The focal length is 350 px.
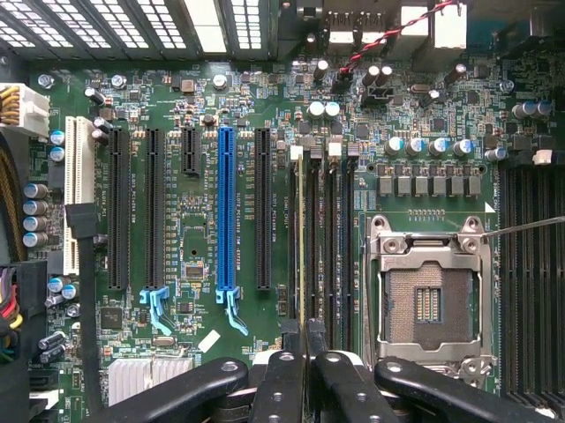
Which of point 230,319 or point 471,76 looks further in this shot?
point 471,76

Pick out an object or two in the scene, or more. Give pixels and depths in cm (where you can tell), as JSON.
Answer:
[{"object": "open processor socket", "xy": [429, 295], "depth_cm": 20.1}, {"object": "ram", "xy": [301, 237]}]

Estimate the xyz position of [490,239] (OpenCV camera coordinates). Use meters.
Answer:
(0.124, 0.014, 0.204)

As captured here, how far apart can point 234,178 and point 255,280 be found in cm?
6.0

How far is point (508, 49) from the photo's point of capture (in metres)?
0.200

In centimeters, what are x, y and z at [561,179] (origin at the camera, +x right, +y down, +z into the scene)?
(16.6, -2.2, 20.5)

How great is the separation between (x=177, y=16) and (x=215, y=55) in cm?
4.0

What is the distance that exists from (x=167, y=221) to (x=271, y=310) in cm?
7.9

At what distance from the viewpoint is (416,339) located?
0.199 meters

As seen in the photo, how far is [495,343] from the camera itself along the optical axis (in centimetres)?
20.3

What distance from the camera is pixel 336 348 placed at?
0.197m

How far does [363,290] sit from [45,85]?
219mm

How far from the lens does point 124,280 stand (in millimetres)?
195

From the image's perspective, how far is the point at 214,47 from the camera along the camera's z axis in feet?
0.622

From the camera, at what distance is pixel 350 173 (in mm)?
198

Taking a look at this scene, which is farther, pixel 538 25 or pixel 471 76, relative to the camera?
pixel 471 76

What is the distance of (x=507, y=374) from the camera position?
0.660ft
